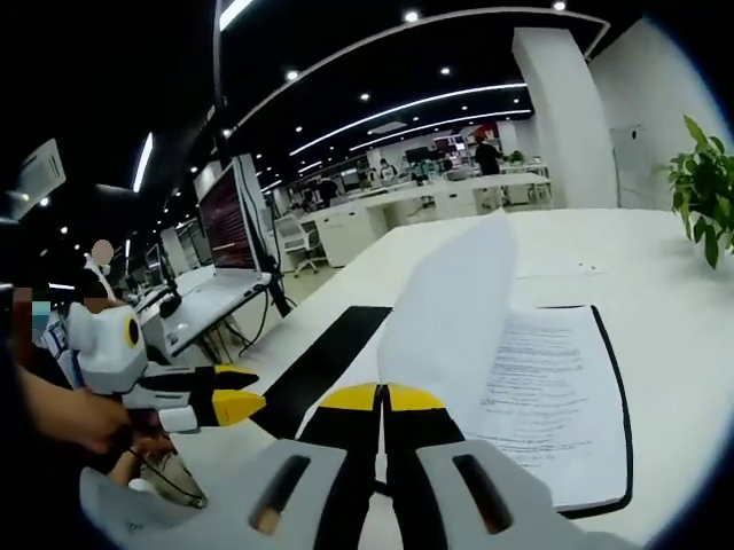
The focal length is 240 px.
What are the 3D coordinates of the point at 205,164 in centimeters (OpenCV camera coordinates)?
(-330.1, -226.4, 342.0)

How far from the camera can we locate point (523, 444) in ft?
0.50

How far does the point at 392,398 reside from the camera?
94 mm

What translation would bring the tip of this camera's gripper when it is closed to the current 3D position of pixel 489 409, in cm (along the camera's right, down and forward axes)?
(11.2, 7.1, 8.0)

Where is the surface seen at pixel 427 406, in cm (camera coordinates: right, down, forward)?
(2.0, 5.0, 8.6)

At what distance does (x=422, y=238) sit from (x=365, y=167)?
17.433 feet

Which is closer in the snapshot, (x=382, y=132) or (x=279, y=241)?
(x=279, y=241)

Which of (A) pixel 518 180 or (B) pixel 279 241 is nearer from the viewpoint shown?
(A) pixel 518 180

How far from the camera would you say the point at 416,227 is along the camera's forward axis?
40.86 inches

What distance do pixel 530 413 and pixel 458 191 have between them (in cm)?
226.0

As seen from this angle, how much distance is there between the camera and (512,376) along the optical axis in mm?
231

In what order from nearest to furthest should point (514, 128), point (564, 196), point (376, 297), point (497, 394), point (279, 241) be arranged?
point (497, 394), point (376, 297), point (564, 196), point (279, 241), point (514, 128)

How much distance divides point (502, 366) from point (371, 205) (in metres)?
2.51

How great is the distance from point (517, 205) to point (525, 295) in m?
4.41

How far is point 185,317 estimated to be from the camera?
39.9 centimetres

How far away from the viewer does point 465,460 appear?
0.05 m

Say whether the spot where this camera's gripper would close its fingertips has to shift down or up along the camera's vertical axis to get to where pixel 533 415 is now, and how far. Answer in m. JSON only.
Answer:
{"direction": "down", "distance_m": 0.072}

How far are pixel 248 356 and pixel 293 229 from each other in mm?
2937

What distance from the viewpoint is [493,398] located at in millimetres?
216

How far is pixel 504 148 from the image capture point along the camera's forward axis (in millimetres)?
5108

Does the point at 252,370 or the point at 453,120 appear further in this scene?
the point at 453,120

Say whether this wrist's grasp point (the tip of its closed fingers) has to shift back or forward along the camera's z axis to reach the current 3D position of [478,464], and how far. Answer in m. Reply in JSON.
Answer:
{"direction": "back", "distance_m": 0.077}

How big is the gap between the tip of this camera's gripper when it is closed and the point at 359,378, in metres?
0.21

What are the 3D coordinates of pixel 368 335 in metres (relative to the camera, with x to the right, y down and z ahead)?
(-0.013, 0.093, 0.411)

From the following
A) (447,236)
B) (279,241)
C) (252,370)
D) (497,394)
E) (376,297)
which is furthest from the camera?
(279,241)

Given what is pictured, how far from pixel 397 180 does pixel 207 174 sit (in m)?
4.23

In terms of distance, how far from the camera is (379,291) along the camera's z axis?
1.832ft
